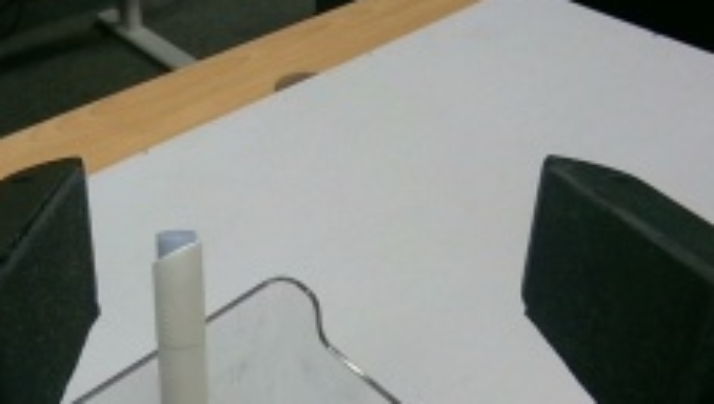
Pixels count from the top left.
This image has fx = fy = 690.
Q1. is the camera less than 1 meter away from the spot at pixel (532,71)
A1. Yes

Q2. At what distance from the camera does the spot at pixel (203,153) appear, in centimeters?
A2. 41.3

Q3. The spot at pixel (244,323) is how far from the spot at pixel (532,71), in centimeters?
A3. 38.7

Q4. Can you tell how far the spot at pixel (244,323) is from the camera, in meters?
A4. 0.196

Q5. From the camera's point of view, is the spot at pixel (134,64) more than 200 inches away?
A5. No

